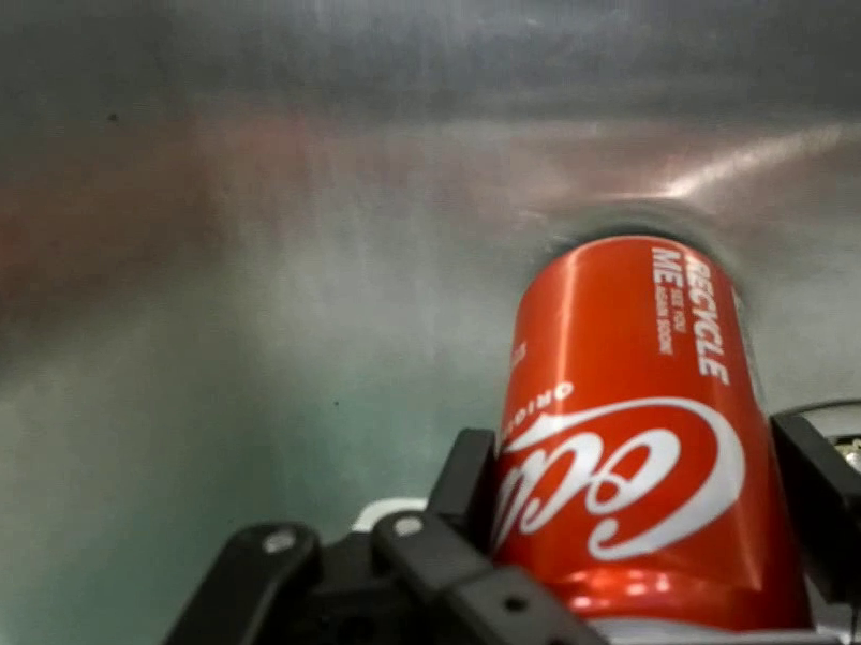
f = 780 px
**Question:** I'm about to grab the Cola can. How wide is it, in inches? Just the number.
**Answer:** 2.0

**Question:** Estimate the distance between the camera and the Cola can. Answer in inches. Just the number.
**Answer:** 6.0

